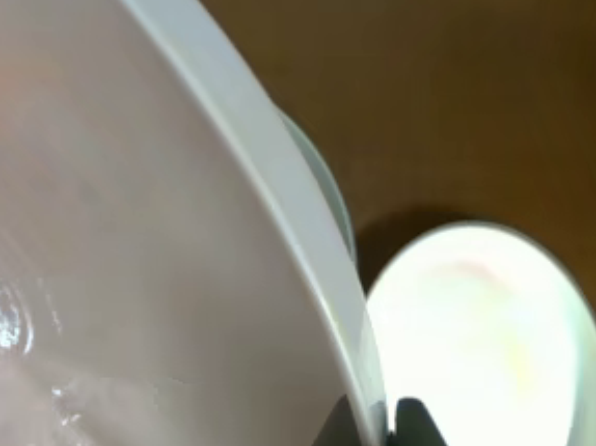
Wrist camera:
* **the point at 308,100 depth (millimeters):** 397
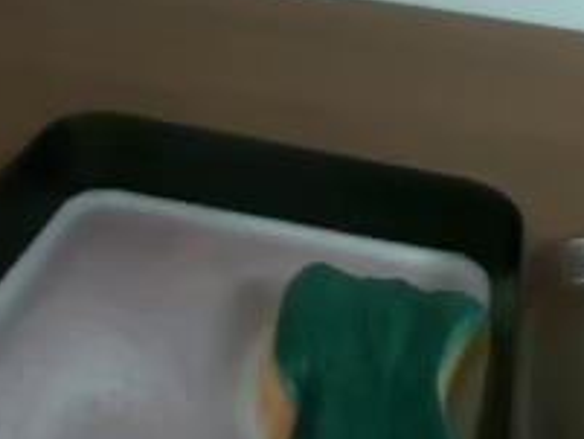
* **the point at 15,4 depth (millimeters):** 563
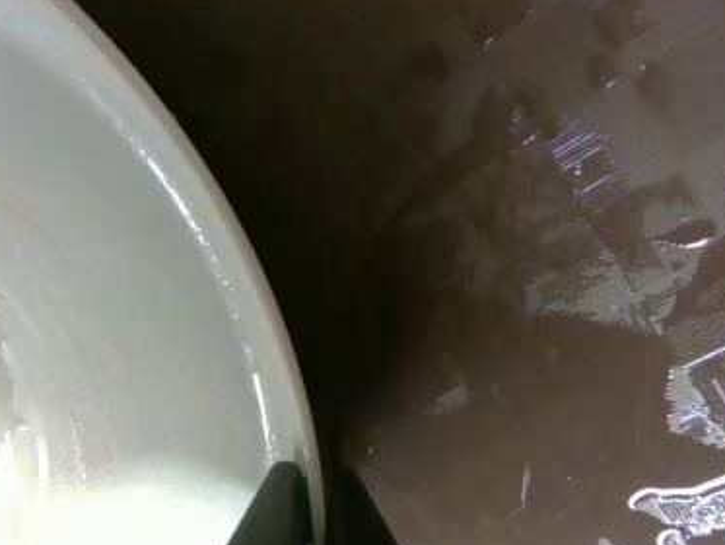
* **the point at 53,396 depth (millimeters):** 110
